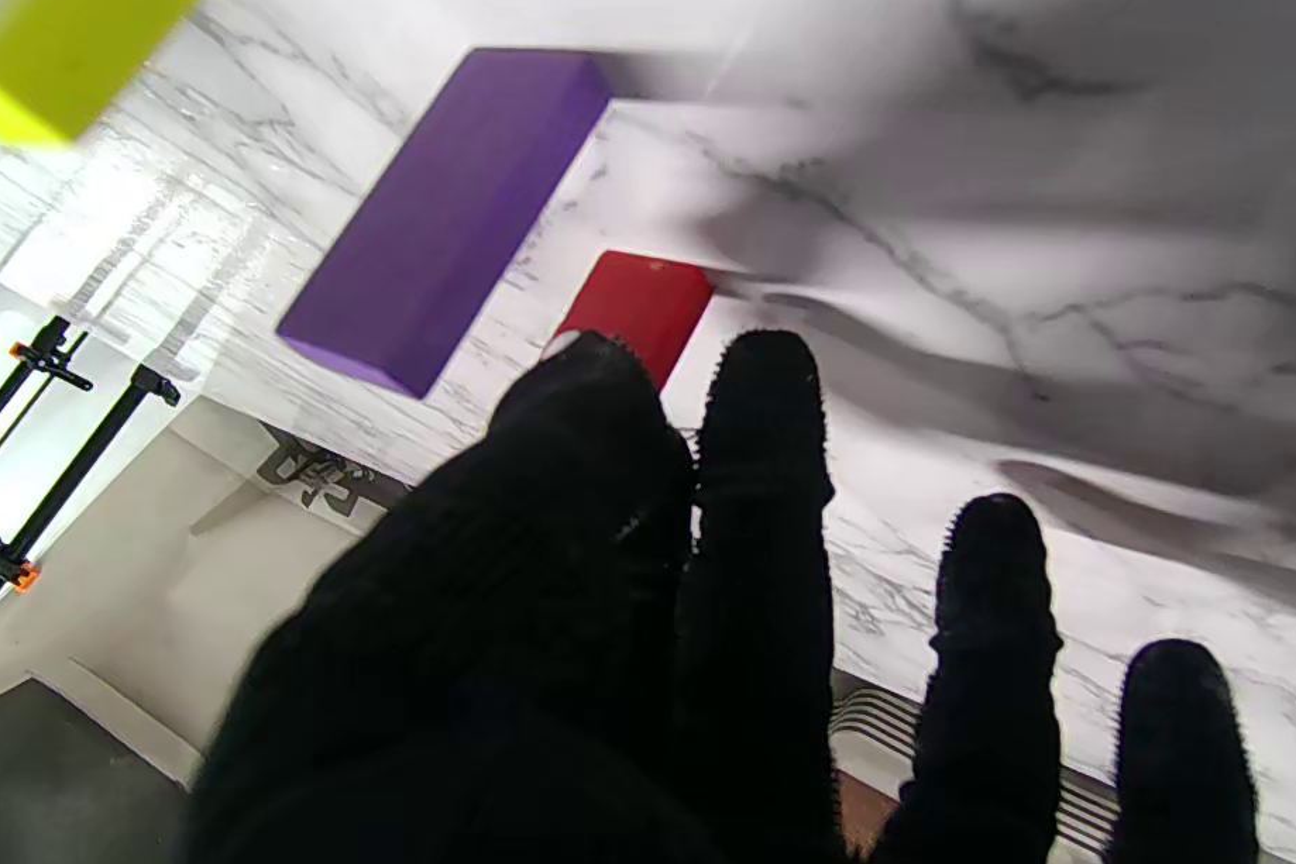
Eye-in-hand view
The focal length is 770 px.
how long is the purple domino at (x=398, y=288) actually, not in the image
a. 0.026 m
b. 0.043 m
b
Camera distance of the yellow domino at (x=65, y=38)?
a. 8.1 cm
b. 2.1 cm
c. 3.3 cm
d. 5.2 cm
d
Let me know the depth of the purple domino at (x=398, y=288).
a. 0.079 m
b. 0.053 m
a
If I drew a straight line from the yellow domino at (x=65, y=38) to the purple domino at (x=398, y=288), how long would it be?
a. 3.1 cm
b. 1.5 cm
a
